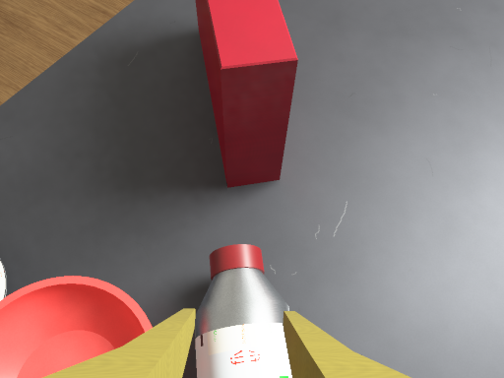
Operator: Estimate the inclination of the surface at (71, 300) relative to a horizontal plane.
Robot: Around 50 degrees
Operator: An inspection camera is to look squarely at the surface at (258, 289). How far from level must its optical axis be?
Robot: Around 52 degrees
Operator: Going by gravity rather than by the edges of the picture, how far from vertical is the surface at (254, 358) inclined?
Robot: Around 84 degrees
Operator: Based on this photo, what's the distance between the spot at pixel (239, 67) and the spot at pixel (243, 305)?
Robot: Around 11.3 cm
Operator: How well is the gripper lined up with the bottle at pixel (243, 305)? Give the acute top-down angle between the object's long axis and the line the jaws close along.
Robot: Around 82 degrees
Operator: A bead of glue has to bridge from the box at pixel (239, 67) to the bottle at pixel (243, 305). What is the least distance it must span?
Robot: Around 5.8 cm
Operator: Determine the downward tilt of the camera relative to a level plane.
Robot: Around 60 degrees
